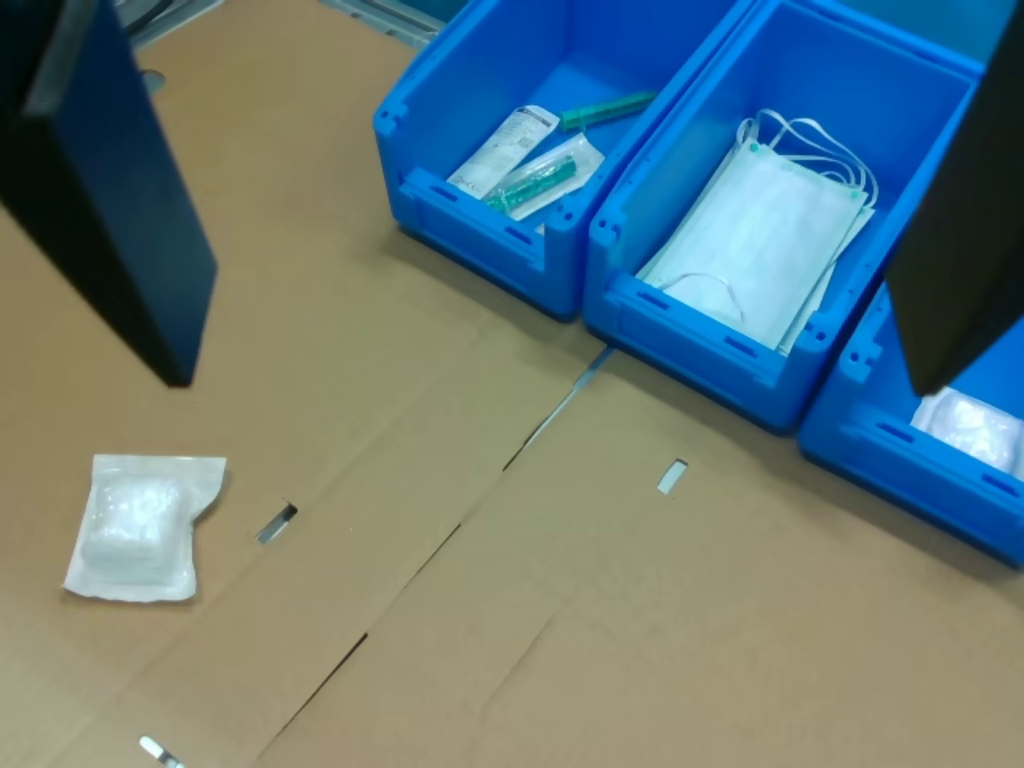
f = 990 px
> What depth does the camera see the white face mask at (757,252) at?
66.9 cm
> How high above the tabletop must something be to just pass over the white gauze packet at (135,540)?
3.4 cm
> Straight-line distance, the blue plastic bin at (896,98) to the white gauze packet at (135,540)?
53.2 cm
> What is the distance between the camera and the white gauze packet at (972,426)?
60.4 cm
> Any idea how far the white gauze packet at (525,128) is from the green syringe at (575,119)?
3.8 cm
